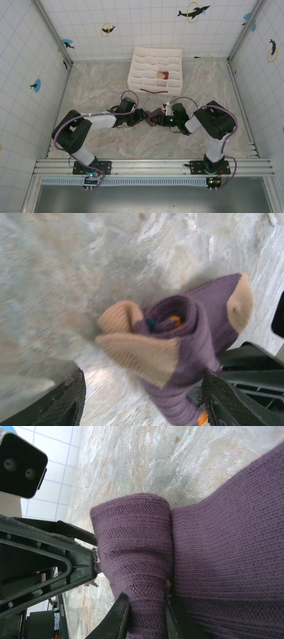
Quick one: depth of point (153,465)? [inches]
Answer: It's 5.7 inches away.
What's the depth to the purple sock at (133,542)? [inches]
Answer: Close to 3.7 inches.
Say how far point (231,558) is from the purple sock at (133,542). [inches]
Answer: 1.9 inches or so.
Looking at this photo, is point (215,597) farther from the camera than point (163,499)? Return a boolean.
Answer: false
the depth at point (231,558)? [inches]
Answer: Somewhere near 2.9 inches.
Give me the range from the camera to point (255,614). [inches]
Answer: Depth: 2.6 inches.
